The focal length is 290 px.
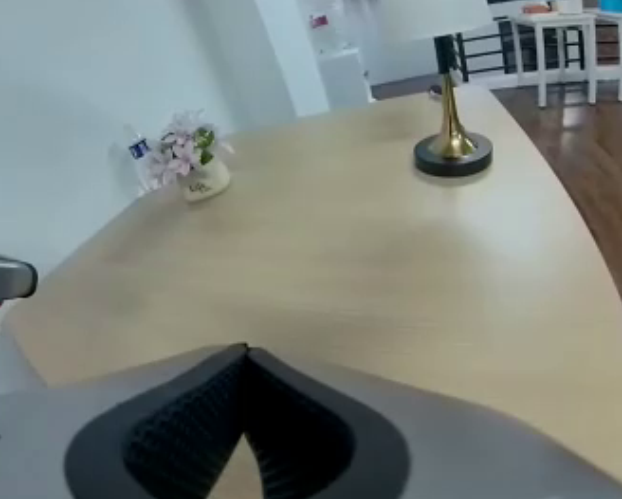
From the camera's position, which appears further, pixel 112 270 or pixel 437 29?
pixel 112 270

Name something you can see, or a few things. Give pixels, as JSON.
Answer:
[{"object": "bottle", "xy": [143, 152]}]

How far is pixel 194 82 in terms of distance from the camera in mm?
966

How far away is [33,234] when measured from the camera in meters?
0.501

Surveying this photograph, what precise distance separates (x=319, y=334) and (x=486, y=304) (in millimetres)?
146

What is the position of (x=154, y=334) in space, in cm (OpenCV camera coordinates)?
(-18.4, 10.9, 31.1)

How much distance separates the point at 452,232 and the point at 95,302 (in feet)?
1.722

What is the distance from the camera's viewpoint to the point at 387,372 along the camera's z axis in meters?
0.218

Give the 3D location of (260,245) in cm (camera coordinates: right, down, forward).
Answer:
(-7.0, -0.5, 39.8)

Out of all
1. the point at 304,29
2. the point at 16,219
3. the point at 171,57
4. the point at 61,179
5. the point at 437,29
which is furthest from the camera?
the point at 304,29

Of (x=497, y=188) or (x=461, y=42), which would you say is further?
(x=461, y=42)

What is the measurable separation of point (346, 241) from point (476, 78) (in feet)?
11.676

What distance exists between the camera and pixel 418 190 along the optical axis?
1.276ft

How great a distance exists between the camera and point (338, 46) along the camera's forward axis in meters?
1.576

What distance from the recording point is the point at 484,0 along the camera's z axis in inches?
10.20

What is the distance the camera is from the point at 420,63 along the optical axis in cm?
397.2

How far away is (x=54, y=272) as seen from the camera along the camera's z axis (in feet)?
1.753

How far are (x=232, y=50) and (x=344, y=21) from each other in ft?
3.048
